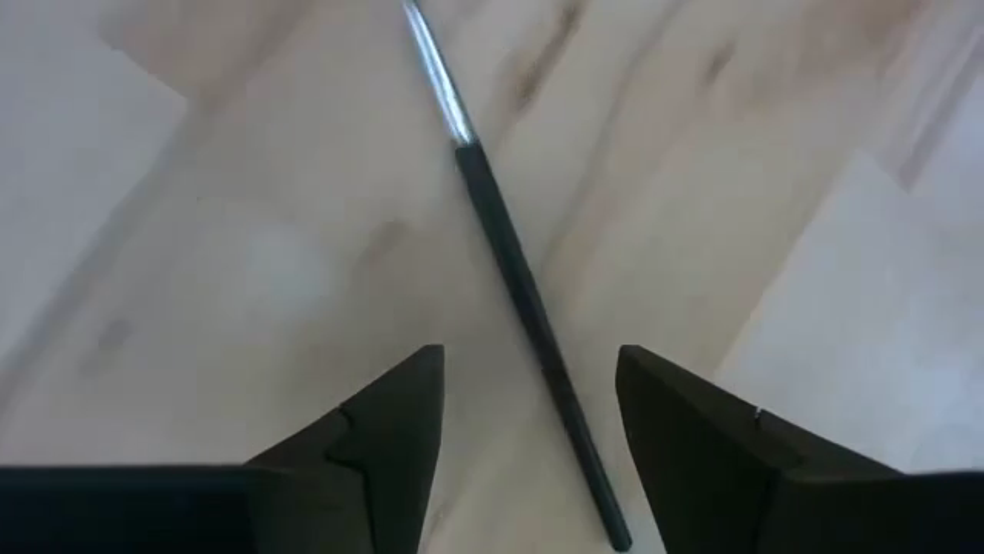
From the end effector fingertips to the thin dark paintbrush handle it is 4.8 centimetres.
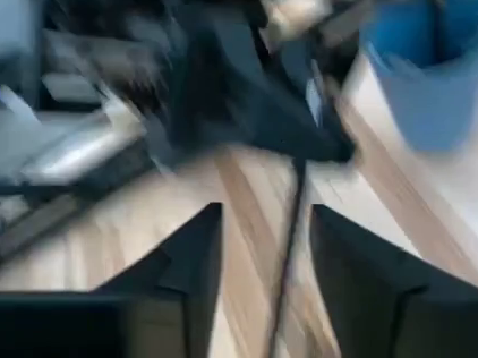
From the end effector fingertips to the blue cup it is 18.7 centimetres.
